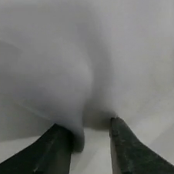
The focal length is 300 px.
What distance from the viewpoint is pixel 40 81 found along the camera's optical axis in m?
0.127

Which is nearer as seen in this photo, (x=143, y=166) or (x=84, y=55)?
(x=143, y=166)

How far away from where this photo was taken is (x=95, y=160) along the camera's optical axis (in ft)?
0.556

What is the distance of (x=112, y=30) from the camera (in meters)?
0.122

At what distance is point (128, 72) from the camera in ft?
0.444

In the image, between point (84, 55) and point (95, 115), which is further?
point (95, 115)

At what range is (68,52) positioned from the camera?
0.124m

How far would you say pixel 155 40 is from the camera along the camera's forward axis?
131 mm

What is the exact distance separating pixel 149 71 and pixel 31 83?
0.054m

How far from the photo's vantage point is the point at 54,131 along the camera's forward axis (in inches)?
4.78

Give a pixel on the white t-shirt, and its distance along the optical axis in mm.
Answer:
(85, 17), 117 mm

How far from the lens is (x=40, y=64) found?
0.123m

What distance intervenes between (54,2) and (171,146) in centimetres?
11.8

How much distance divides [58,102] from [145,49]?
0.148 ft

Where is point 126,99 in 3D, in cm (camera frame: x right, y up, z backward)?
(1.9, -0.6, -14.4)

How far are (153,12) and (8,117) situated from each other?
0.080 meters

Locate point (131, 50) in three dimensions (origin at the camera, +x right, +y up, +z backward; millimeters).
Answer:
(20, 16, -130)

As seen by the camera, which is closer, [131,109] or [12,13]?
[12,13]
